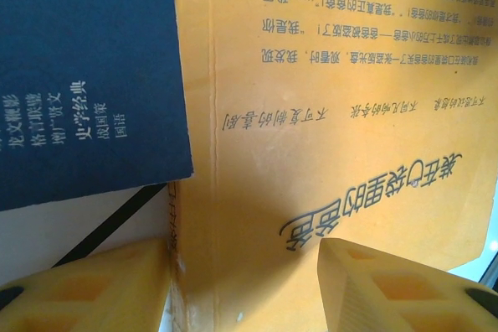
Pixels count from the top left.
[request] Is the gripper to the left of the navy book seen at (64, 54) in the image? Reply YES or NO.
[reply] NO
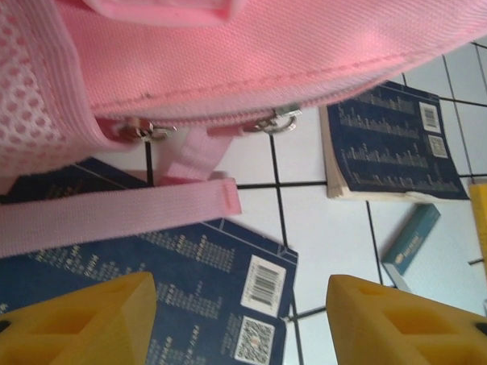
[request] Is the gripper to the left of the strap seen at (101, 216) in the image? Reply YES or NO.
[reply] NO
